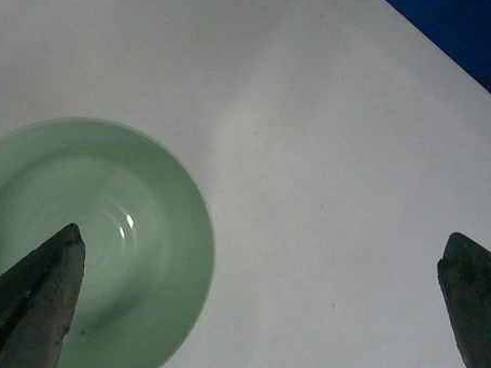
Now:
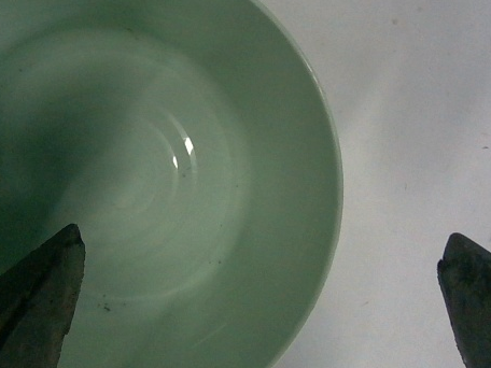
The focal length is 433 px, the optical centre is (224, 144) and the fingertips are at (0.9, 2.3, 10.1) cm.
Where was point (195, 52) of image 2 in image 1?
[131, 165]
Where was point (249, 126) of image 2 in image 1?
[167, 207]
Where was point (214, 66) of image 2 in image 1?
[144, 173]
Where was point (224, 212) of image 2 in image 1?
[156, 264]
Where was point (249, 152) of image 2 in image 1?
[168, 223]
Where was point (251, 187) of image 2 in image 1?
[170, 245]
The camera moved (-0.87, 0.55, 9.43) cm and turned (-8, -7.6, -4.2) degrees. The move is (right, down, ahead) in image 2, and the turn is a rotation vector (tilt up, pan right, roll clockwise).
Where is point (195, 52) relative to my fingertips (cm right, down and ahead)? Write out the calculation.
Same point in image 1: (131, 165)
Lens distortion: small
Without the rotation = (131, 165) rotated by (8, 7.6, 4.2) degrees = (190, 100)
Parallax in y = 100 - 52 = 48 px
Pixels from centre = 100 - 144 = -44 px
Depth = (focal length × move down - pixels from centre × move ahead) / parallax = (433 × 0.55 - (-44) × 9.43) / 48 = (238.15 - (-414.92)) / 48 = 653.07 / 48 = 13.6 cm
Right of the camera = (x - centre x) × depth / focal length = (195 - 224) × 13.6 / 433 = -0.9 cm
Down from the camera = (y - centre y) × depth / focal length = (52 - 144) × 13.6 / 433 = -2.9 cm
Offset = (right, down, depth) - fingertips = (-0.9, -2.9, 13.6) - (0.9, 2.3, 10.1) = (-1.8, -5.2, 3.5) cm
Between the fingers? no
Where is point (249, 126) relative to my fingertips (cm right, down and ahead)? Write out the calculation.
Same point in image 1: (167, 207)
Lens distortion: small
Without the rotation = (167, 207) rotated by (8, 7.6, 4.2) degrees = (223, 144)
Parallax in x = 223 - 249 = -26 px
Pixels from centre = 223 - 224 = -1 px
Depth = (focal length × move right - pixels from centre × move ahead) / parallax = (433 × (-0.87) - (-1) × 9.43) / (-26) = (-376.71 - (-9.43)) / (-26) = -367.28 / (-26) = 14.1 cm
Right of the camera = (x - centre x) × depth / focal length = (249 - 224) × 14.1 / 433 = 0.8 cm
Down from the camera = (y - centre y) × depth / focal length = (126 - 144) × 14.1 / 433 = -0.6 cm
Offset = (right, down, depth) - fingertips = (0.8, -0.6, 14.1) - (0.9, 2.3, 10.1) = (-0.1, -2.9, 4.0) cm
Between the fingers? no
